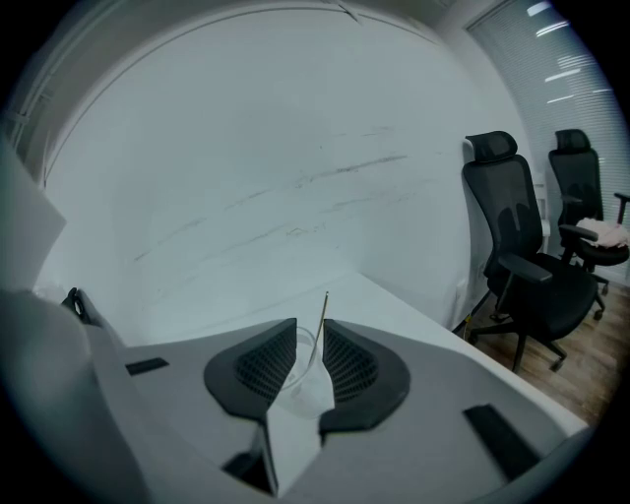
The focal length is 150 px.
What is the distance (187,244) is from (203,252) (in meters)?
0.06

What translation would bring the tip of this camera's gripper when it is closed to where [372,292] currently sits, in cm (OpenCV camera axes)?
(14.6, 5.2, 22.3)

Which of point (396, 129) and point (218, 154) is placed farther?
point (396, 129)

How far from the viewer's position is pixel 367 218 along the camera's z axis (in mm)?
444

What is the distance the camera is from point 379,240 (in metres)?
0.46

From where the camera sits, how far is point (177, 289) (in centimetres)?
36.3

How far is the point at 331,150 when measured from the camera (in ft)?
1.28

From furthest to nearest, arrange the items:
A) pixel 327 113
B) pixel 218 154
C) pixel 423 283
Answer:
pixel 423 283 → pixel 327 113 → pixel 218 154

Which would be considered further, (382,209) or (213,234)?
(382,209)

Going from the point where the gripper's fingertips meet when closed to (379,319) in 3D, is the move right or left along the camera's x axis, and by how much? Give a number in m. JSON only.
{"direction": "right", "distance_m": 0.127}

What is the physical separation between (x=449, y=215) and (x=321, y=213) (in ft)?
1.95

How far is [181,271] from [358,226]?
560 mm

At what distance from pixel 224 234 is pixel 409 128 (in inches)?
29.59

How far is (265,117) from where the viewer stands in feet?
1.12

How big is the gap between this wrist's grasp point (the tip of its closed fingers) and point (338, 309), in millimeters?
233

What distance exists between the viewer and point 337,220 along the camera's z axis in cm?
42.7

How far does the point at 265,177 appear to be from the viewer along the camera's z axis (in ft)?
1.22

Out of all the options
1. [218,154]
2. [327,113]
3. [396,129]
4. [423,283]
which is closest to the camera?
[218,154]

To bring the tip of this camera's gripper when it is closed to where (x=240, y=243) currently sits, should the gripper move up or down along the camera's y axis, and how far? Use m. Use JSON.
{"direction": "up", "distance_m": 0.066}

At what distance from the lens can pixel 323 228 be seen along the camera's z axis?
42.3 centimetres

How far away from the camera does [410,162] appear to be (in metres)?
0.45

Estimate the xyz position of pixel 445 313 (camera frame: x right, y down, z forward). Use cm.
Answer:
(72.0, 35.7, 61.8)

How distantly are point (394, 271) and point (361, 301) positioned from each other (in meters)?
0.26

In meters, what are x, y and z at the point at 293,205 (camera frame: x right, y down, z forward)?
(-0.055, -0.119, 0.397)

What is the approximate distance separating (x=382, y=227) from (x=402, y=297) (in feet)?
0.97

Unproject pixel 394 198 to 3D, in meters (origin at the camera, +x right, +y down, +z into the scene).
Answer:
(0.271, -0.169, 0.453)
